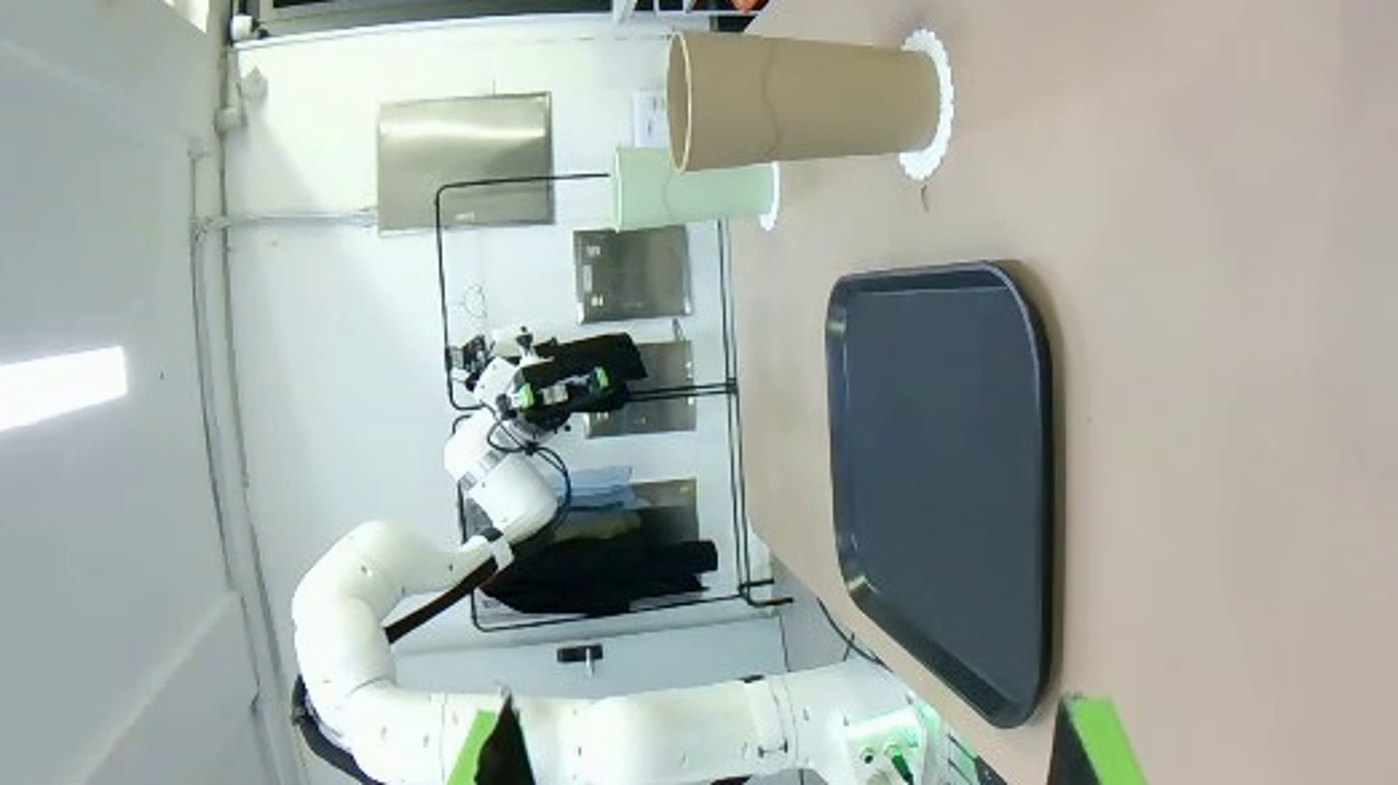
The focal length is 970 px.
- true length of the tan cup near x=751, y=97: 0.166 m.
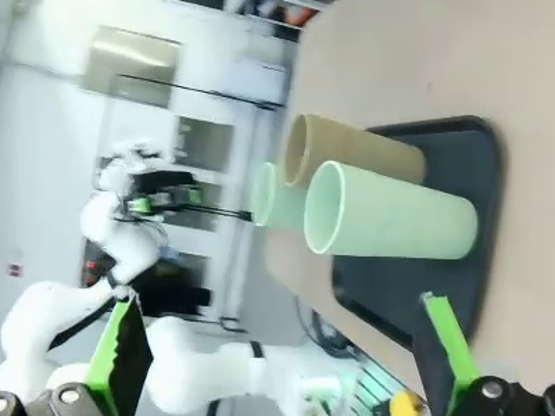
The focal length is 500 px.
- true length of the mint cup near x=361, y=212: 0.175 m.
